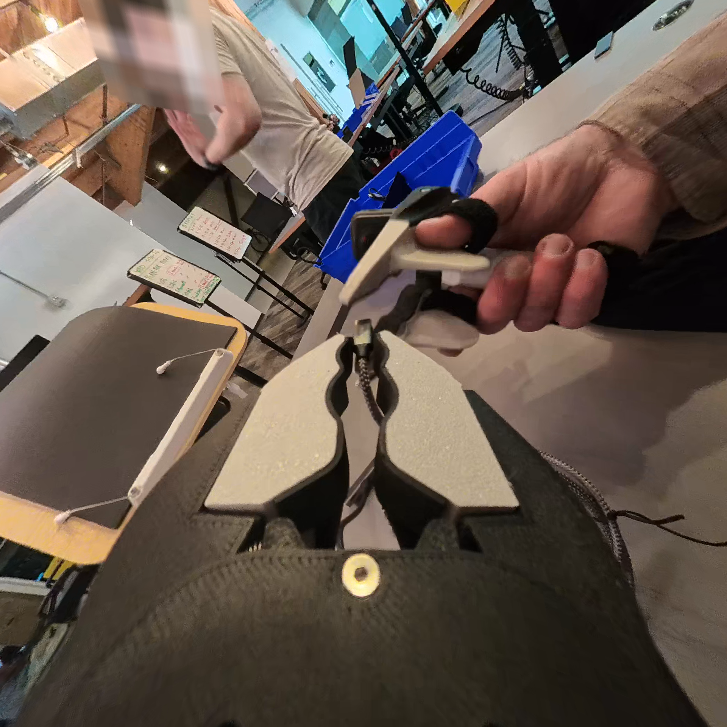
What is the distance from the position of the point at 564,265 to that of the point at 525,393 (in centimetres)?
12.9

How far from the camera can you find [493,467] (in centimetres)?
7.0

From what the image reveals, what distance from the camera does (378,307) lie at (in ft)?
1.75

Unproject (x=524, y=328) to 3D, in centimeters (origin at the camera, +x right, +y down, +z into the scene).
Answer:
(10.2, -2.2, 19.2)

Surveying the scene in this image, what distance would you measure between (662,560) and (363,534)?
0.23 meters

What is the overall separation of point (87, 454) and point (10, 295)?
15.078 feet

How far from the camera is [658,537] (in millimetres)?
163

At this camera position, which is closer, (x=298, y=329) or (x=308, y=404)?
(x=308, y=404)

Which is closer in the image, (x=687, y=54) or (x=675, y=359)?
(x=687, y=54)

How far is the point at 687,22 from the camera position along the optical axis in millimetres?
349

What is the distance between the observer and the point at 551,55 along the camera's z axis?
125.9 cm

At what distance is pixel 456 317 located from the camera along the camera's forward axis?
0.636ft

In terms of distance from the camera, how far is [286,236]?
2.46 metres

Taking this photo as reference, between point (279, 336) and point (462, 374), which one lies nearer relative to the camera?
point (462, 374)

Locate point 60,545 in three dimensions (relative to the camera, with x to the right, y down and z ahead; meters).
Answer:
(-0.324, 0.195, 0.326)

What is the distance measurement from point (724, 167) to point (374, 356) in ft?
0.70

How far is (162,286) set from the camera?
138.3 centimetres
